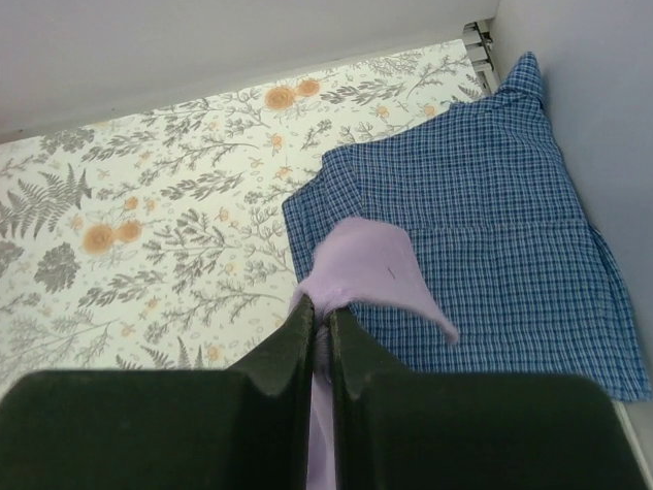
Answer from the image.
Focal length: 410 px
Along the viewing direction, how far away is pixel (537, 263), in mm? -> 390 millimeters
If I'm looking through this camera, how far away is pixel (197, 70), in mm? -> 546 millimeters
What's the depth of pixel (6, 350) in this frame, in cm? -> 46.0 centimeters
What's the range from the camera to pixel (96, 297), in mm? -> 469 millimeters
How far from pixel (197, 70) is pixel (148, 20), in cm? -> 8.8 centimeters
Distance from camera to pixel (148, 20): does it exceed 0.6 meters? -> no
